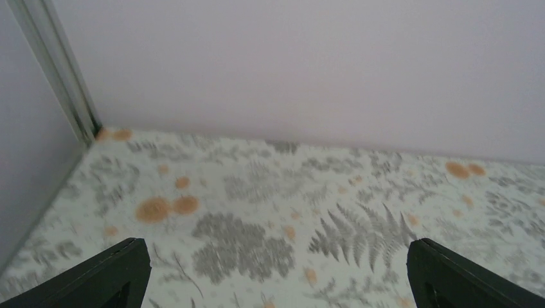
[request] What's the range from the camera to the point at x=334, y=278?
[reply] approx. 32.3 centimetres
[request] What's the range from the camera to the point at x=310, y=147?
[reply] approx. 47.8 centimetres
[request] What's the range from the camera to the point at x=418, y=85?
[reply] approx. 41.1 centimetres
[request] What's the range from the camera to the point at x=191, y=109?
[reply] approx. 44.6 centimetres
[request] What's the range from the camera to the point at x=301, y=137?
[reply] approx. 48.4 centimetres
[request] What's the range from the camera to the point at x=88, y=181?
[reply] approx. 37.4 centimetres
